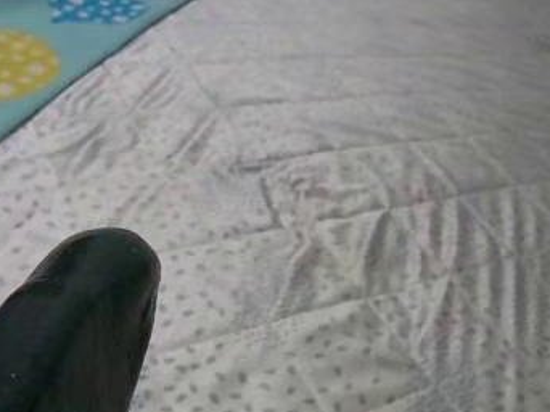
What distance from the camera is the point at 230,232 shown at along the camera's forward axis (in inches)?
23.56

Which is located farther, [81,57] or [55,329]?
[81,57]

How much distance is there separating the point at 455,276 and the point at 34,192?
15.42 inches

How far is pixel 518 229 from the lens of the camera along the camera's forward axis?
704 mm

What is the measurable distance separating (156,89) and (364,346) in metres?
0.38

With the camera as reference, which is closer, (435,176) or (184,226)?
(184,226)

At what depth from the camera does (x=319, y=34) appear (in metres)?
0.95

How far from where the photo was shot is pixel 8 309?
7.7cm

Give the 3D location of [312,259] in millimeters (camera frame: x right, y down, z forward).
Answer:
(35, 49, 594)

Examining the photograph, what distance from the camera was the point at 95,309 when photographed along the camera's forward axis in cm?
7.8

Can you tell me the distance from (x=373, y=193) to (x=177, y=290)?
0.25 meters

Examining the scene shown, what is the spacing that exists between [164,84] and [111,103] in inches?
2.95

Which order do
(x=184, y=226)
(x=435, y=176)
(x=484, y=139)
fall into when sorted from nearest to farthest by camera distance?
(x=184, y=226) < (x=435, y=176) < (x=484, y=139)

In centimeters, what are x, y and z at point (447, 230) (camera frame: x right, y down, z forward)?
(18.0, 2.6, 67.1)

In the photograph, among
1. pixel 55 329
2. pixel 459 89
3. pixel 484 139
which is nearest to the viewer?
pixel 55 329

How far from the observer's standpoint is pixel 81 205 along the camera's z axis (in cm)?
58.2

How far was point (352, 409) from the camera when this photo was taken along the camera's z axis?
48.3cm

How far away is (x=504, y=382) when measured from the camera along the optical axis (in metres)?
0.53

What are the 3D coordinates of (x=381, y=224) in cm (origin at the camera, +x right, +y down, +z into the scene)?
(10.8, 1.9, 65.5)

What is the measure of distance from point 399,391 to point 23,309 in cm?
46.6

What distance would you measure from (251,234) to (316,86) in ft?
0.98

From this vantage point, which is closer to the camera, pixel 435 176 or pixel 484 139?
pixel 435 176

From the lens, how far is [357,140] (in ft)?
2.49
